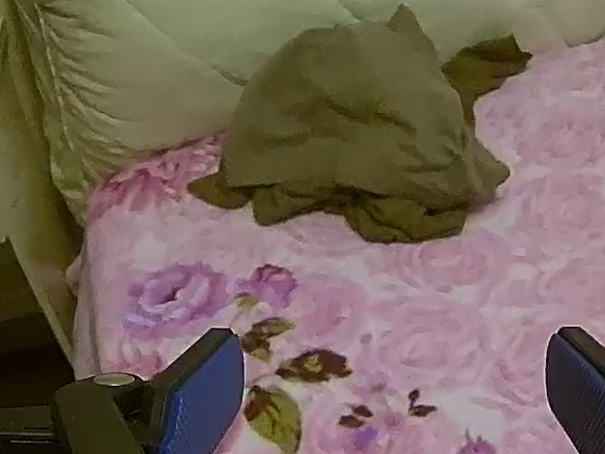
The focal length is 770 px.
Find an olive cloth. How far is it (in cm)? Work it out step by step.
Position in the image: (351, 124)
Endpoints: (342, 216), (376, 22)
Size in pixels = √((376 − 342)² + (216 − 22)²) = 197 px
True size ≈ 24.7 cm
Depth = focal length × true size ÷ size in pixels = 770 × 24.7 ÷ 197 = 96.5 cm
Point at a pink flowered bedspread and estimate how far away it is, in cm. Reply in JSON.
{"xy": [398, 424], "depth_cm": 67.3}
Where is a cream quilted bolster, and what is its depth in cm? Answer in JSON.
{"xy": [150, 7], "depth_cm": 97.9}
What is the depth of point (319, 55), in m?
0.935
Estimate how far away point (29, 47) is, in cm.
106.7
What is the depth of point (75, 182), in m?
1.126
